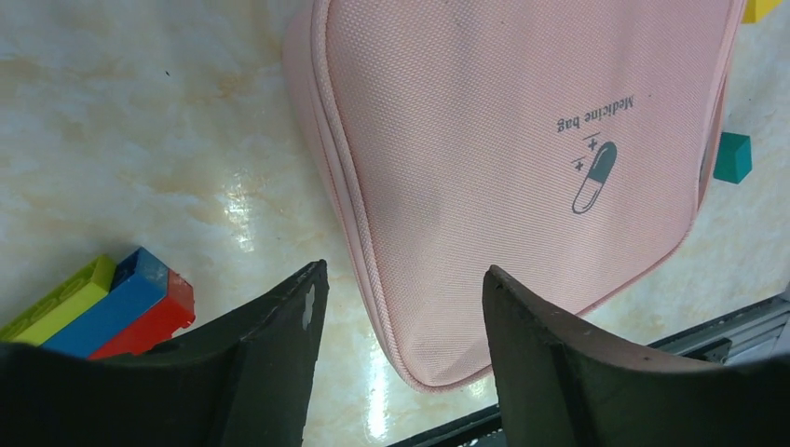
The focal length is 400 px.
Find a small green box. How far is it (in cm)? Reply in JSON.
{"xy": [733, 158], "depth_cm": 42.2}
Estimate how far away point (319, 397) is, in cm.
31.8
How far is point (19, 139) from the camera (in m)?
0.182
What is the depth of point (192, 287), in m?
0.240
